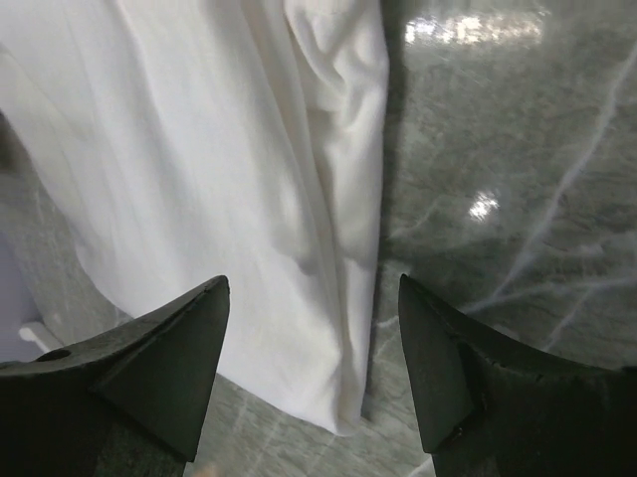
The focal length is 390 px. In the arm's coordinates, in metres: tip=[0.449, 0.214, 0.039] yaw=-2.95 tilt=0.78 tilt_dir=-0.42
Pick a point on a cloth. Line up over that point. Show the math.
Cloth: at (200, 134)
Going straight down, the gripper lands at: (320, 280)
Error right in the picture ≈ -0.050 m
Error up in the picture ≈ 0.052 m
Picture right, in the arm's axes = (cos(yaw), sin(yaw)) = (cos(-2.95), sin(-2.95)) = (-0.982, -0.190)
Picture up, in the arm's axes = (-sin(yaw), cos(yaw)) = (0.190, -0.982)
Move = error right × picture right + error up × picture up = -0.050 × (-0.982, -0.190) + 0.052 × (0.190, -0.982) = (0.059, -0.042) m
Goal = tip + move = (0.449, 0.214) + (0.059, -0.042) = (0.508, 0.172) m
Distance to move = √(0.059² + (-0.042)²) = 0.072 m
Lined up before the move (within 0.02 m)? 0.072 ≥ 0.02, so no
